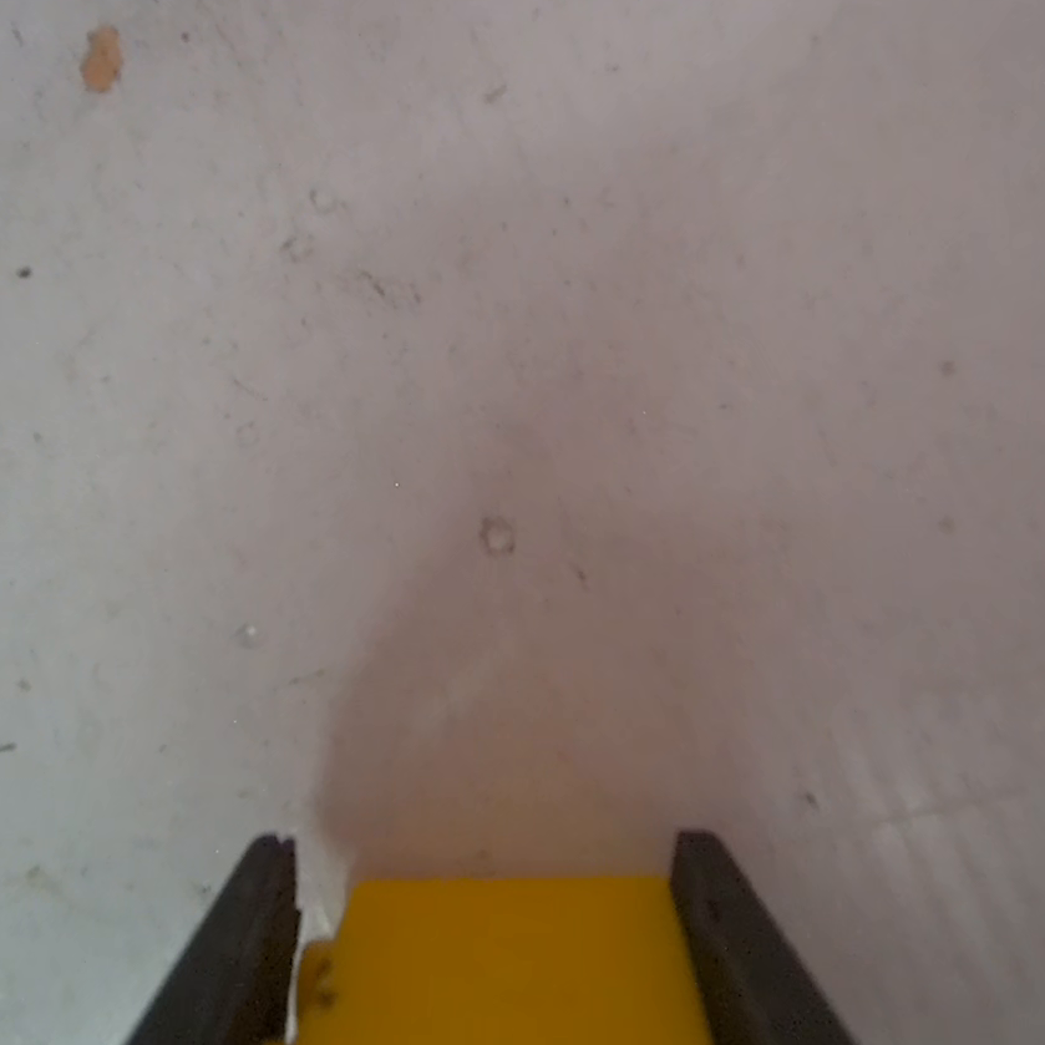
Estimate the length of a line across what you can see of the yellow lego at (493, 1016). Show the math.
True size ≈ 3.8 cm
Edge pixels: (298, 1016), (705, 1016)
Apparent size = 705 - 298 = 407 px
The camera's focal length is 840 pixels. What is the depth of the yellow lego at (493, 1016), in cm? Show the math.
Distance from the camera = focal length × true size / apparent size = 840 × 3.8 / 407 = 7.8 cm
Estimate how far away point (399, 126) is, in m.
0.102
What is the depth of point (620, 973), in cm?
8.0
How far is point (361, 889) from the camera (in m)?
0.094
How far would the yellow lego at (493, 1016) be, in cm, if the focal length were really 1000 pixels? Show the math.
Distance from the camera = focal length × true size / apparent size = 1000 × 3.8 / 407 = 9.3 cm
